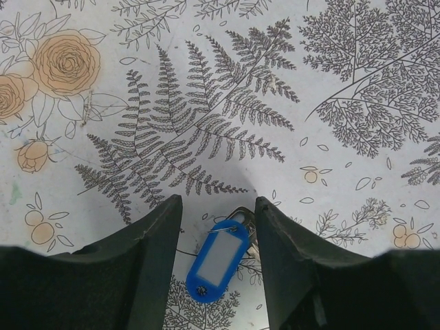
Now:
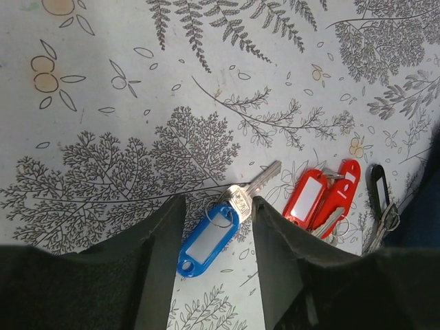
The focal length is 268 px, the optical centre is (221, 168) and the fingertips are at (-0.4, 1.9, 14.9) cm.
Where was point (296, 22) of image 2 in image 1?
[264, 134]
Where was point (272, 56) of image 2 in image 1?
[247, 184]
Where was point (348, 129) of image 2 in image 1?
[383, 219]
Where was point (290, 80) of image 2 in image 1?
[278, 199]
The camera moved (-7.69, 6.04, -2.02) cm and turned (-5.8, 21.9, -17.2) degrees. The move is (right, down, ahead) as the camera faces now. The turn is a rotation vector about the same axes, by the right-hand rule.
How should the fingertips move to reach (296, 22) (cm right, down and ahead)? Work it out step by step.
Match in image 1: (264, 134)
Lens distortion: small
Without the rotation = (264, 134) rotated by (5.8, -21.9, 17.2) degrees = (174, 105)
Shift in x = 174 - 296 = -122 px
Pixels from centre = 174 - 221 = -47 px
Depth = (focal length × move right - pixels from centre × move ahead) / shift = (268 × (-7.69) - (-47) × (-2.02)) / (-122) = (-2060.92 - 94.94) / (-122) = -2155.86 / (-122) = 17.7 cm
Right of the camera = (x - centre x) × depth / focal length = (296 - 221) × 17.7 / 268 = 5.0 cm
Down from the camera = (y - centre y) × depth / focal length = (22 - 168) × 17.7 / 268 = -9.6 cm
Offset = (right, down, depth) - fingertips = (5.0, -9.6, 17.7) - (-0.4, 1.9, 14.9) = (5.4, -11.5, 2.8) cm
Is that point where the fingertips would close? no
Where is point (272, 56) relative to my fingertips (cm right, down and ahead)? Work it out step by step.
Match in image 1: (247, 184)
Lens distortion: small
Without the rotation = (247, 184) rotated by (5.8, -21.9, 17.2) degrees = (142, 148)
Shift in x = 142 - 272 = -130 px
Pixels from centre = 142 - 221 = -79 px
Depth = (focal length × move right - pixels from centre × move ahead) / shift = (268 × (-7.69) - (-79) × (-2.02)) / (-130) = (-2060.92 - 159.58) / (-130) = -2220.5 / (-130) = 17.1 cm
Right of the camera = (x - centre x) × depth / focal length = (272 - 221) × 17.1 / 268 = 3.3 cm
Down from the camera = (y - centre y) × depth / focal length = (56 - 168) × 17.1 / 268 = -7.1 cm
Offset = (right, down, depth) - fingertips = (3.3, -7.1, 17.1) - (-0.4, 1.9, 14.9) = (3.7, -9.0, 2.2) cm
Is that point where the fingertips would close? no
